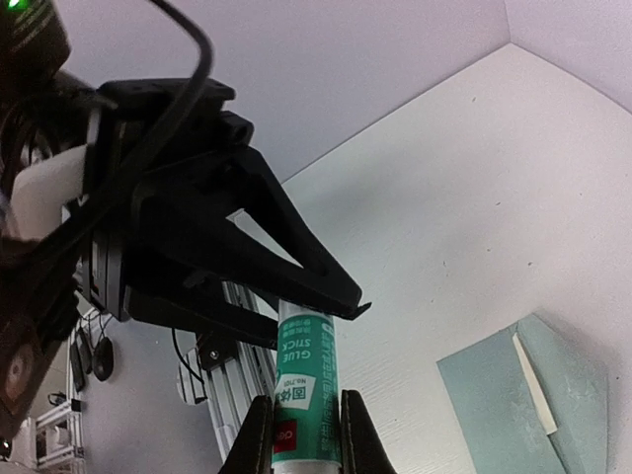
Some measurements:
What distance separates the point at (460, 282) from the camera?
about 0.396 m

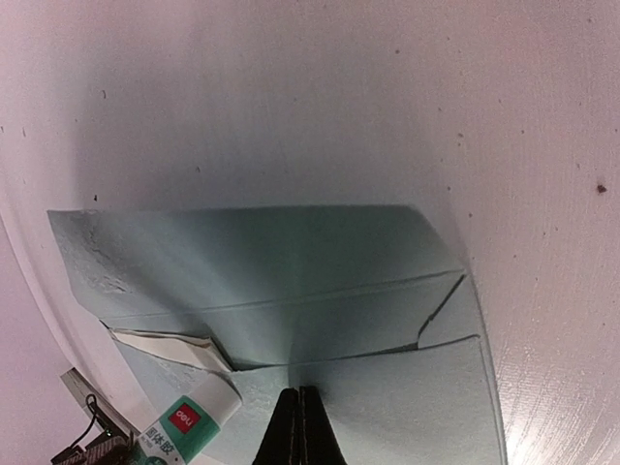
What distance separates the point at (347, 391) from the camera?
about 0.084 m

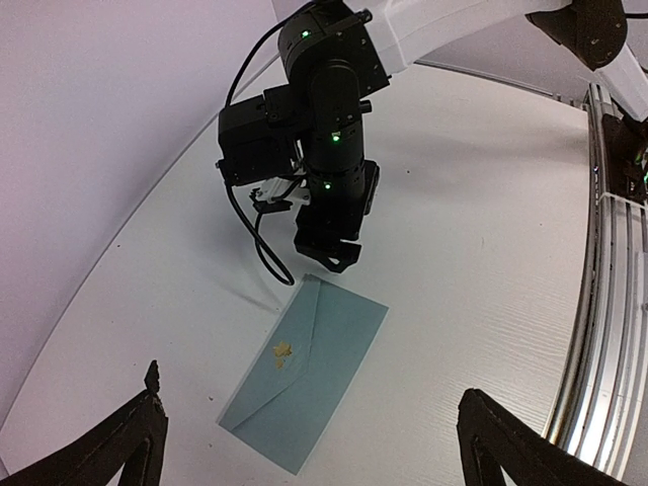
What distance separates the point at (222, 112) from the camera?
about 0.270 m

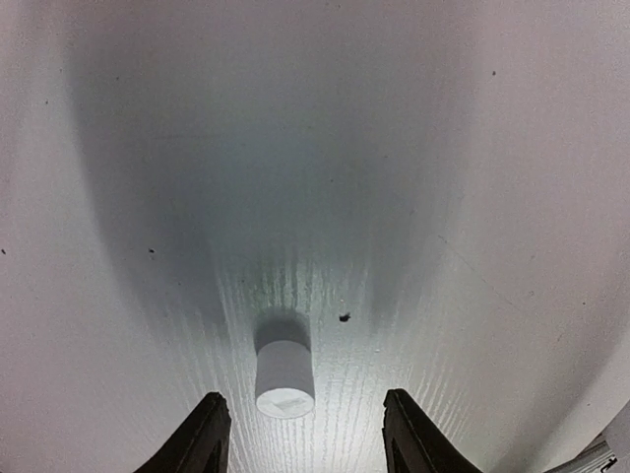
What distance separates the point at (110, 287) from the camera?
about 0.099 m

